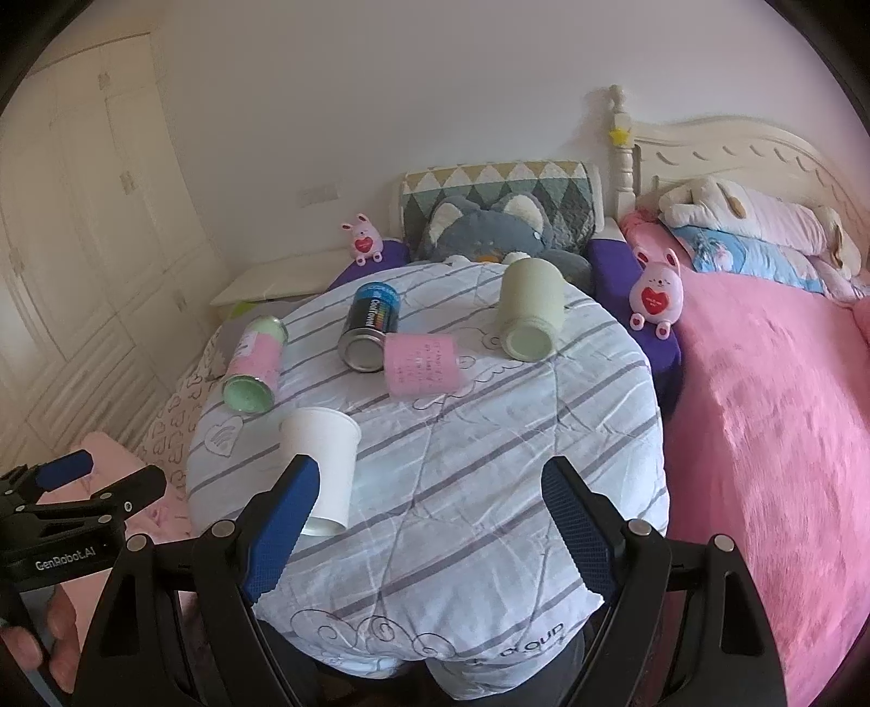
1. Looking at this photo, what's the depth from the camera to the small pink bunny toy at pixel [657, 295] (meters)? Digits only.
0.500
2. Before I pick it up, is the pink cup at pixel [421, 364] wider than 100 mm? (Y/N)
N
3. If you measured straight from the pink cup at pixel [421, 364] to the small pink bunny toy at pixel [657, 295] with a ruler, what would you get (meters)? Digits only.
0.488
